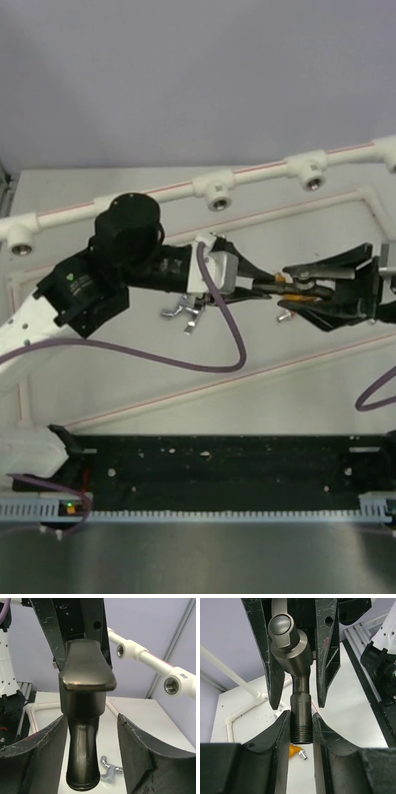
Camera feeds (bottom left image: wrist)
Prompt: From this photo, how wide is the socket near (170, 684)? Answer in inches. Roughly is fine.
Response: Around 1 in

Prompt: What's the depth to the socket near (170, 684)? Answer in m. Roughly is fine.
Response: Around 0.26 m

